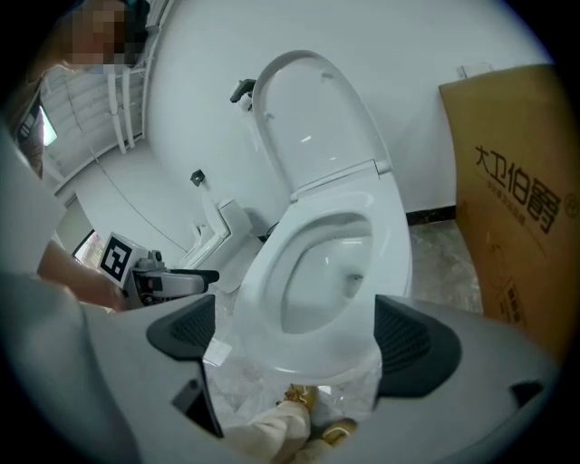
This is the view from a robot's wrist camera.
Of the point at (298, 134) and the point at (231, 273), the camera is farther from the point at (231, 273).
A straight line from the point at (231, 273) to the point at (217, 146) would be 108.3 cm long.
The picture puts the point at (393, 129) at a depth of 42.3 cm.
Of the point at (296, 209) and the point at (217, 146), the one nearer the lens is the point at (296, 209).
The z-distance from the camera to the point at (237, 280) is 112.7 cm.
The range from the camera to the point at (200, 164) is 122.1 cm.
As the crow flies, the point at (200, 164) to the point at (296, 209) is 136.9 cm.
